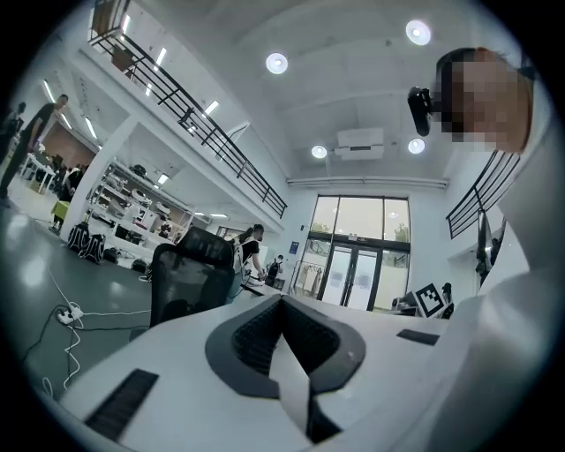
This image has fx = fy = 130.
need distance the surface at (210, 247) to the surface at (375, 234)
[A] 16 feet
[B] 32 feet
-> A
Can you measure the surface at (212, 265) to the surface at (293, 206)?
[A] 31 feet
[B] 16 feet
-> B
How far into the scene is the surface at (375, 234), counting from the camera?
[A] 7 feet
[B] 13 feet
-> B
Which is further into the scene, the surface at (306, 232) or the surface at (212, 265)?
[A] the surface at (212, 265)
[B] the surface at (306, 232)
-> B
Give the 3D distance separating the surface at (298, 154) and the surface at (306, 232).
[A] 28 feet
[B] 11 feet
[C] 44 feet
[D] 18 feet
-> B
